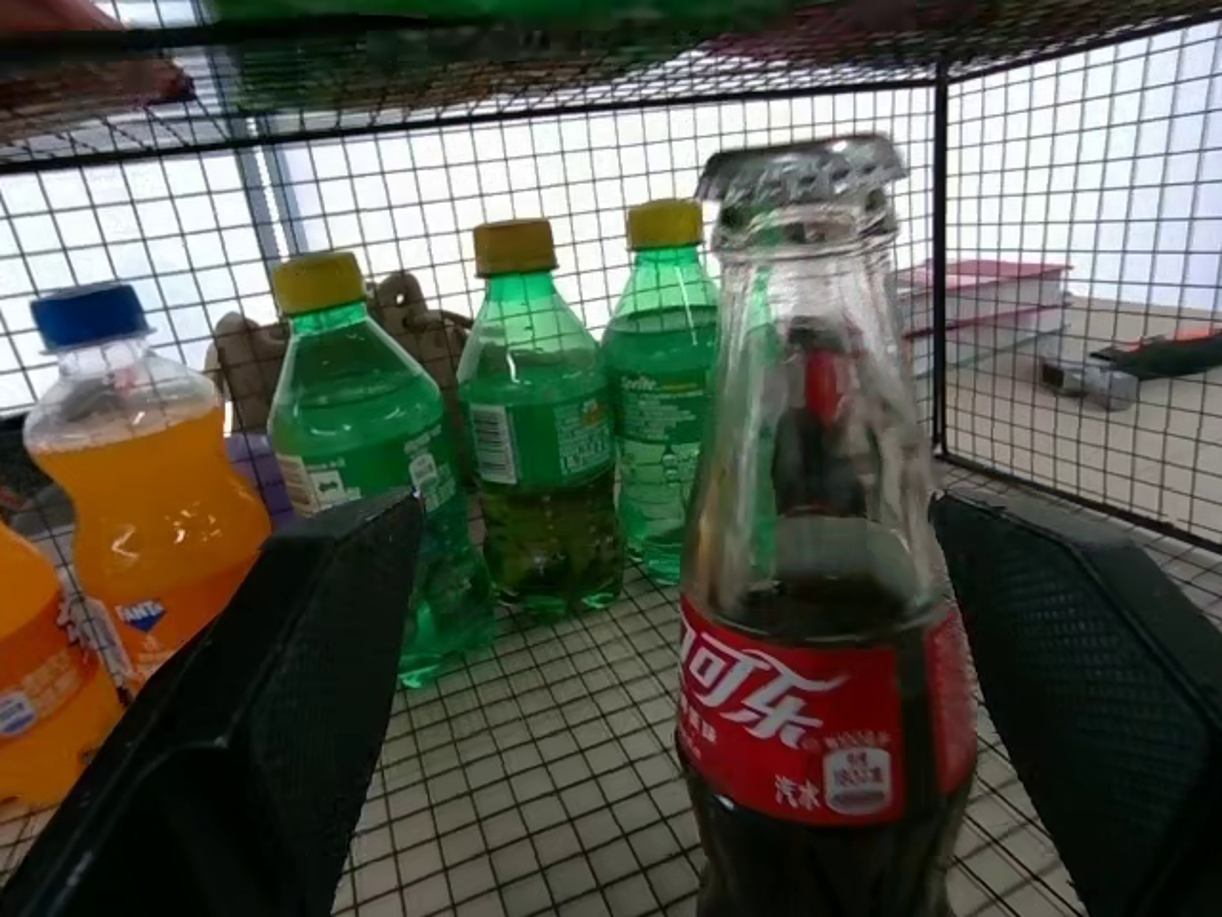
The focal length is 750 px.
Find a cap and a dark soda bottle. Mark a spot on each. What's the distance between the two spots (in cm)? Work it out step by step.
Cap: at (516, 247), depth ≈ 28.0 cm
Dark soda bottle: at (829, 717), depth ≈ 11.4 cm
Offset across the image ≈ 13.7 cm
Depth offset = 28.0 - 11.4 = 16.6 cm
Total distance = √(offset across the image² + depth offset²) = √(13.7² + 16.6²) = 21.5 cm
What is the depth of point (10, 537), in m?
0.241
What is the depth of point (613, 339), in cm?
31.2
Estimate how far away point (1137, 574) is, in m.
0.070
